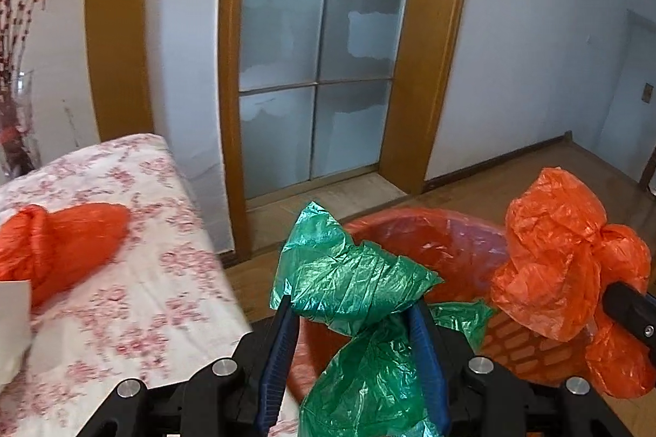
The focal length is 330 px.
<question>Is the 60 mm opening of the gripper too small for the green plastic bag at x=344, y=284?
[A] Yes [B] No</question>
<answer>[B] No</answer>
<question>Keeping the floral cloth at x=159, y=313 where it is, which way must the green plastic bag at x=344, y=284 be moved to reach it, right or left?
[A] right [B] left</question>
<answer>[B] left</answer>
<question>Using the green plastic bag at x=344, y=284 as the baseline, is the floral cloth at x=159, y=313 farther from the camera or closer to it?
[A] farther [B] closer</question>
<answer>[A] farther</answer>
